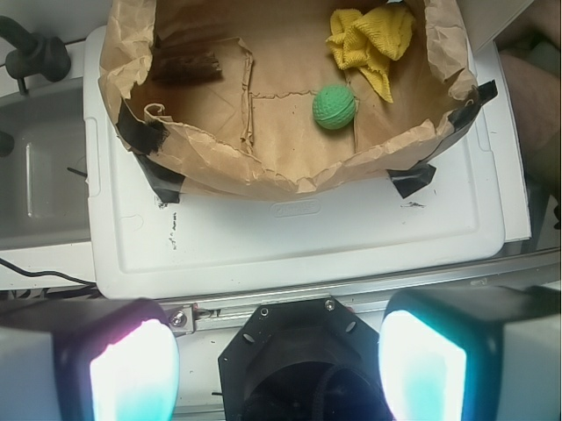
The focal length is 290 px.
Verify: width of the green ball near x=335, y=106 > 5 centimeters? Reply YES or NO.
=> NO.
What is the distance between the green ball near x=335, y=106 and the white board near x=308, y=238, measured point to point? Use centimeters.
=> 12.4 centimeters.
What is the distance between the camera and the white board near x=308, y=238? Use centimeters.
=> 28.4 centimeters.
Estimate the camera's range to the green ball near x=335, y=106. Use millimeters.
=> 254 millimeters.
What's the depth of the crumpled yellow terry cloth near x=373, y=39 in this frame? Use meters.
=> 0.251 meters.
